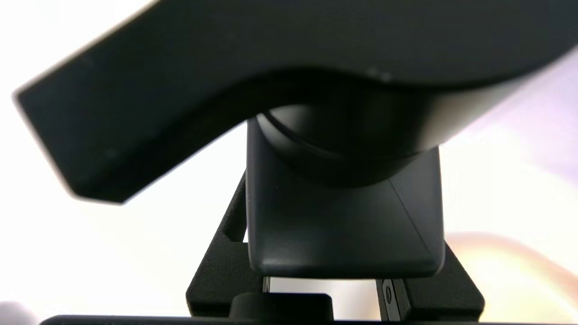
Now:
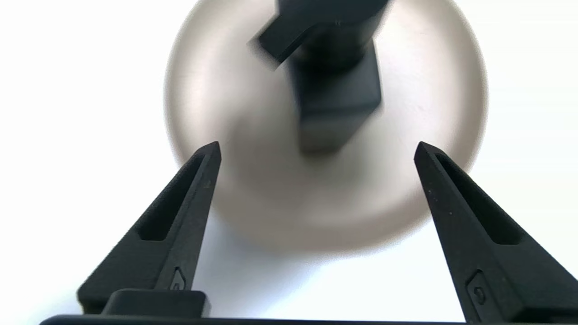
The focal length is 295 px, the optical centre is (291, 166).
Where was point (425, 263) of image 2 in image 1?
out of view
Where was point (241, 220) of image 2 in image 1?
out of view
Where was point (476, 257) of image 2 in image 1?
on the gripper
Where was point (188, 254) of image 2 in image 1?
on the gripper
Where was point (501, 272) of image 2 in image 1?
on the gripper
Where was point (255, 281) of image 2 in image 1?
out of view
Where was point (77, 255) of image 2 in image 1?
out of view
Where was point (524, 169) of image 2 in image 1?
out of view
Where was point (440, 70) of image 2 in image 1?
out of view
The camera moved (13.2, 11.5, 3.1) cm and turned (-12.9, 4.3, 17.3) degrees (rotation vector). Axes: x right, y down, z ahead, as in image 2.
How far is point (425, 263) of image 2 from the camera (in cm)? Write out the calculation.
Same point in image 1: out of view, so can't triangulate
Depth by eye ≈ 22.3 cm
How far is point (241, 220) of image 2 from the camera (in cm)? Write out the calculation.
Same point in image 1: out of view, so can't triangulate
Depth by eye ≈ 20.4 cm
